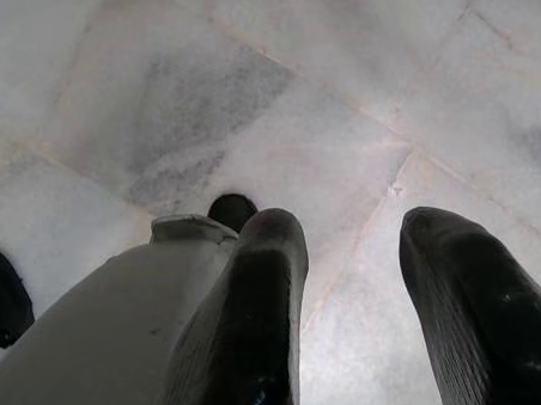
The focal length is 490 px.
camera depth of the point at column 50, row 173 (mm) ... 641
camera depth of the point at column 421, row 253 (mm) ... 84
camera depth of the point at column 332, row 81 (mm) ... 623
camera depth of the point at column 339, row 222 (mm) ... 635
camera depth of the point at column 217, row 45 (mm) ... 626
camera depth of the point at column 324, row 56 (mm) ... 621
distance between the point at column 339, row 222 and the point at column 332, row 81 (mm) ... 186
